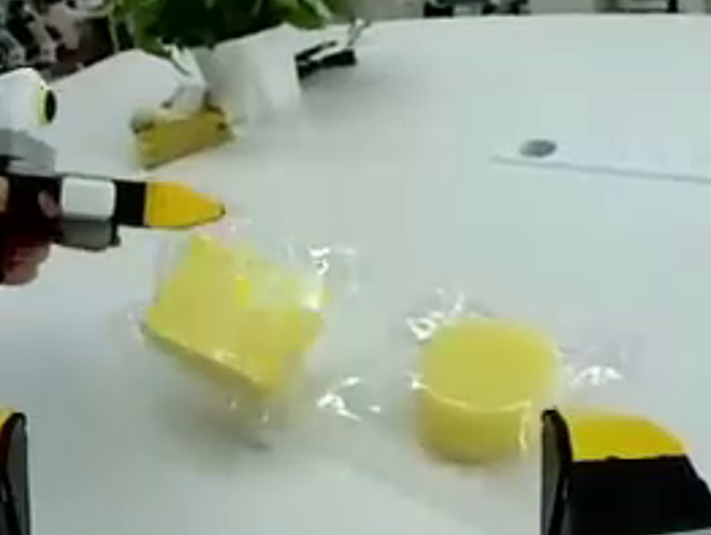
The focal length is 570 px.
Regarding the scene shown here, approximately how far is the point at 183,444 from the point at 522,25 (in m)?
0.95

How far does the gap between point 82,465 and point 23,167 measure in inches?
7.58

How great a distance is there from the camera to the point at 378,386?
0.35 meters

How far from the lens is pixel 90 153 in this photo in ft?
2.84

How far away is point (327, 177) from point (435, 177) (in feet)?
0.39

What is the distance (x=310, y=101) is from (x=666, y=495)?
81.8 centimetres

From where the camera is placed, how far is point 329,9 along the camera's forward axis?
0.78 m

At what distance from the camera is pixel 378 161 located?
2.014 ft

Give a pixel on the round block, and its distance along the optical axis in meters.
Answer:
(484, 384), 0.284 meters

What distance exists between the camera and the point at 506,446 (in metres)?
0.28

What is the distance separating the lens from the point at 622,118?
57.4cm

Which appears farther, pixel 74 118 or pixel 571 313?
pixel 74 118

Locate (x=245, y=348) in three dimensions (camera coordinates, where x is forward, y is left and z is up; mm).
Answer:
(303, 58, -45)

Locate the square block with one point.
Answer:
[237,310]

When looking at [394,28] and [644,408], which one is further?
[394,28]

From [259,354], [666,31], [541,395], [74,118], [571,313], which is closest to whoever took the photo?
[541,395]

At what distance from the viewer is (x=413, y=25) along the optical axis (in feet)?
3.75

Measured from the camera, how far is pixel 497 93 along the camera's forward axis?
704mm

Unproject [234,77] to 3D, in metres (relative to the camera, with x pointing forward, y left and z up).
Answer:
(0.759, 0.168, 0.265)
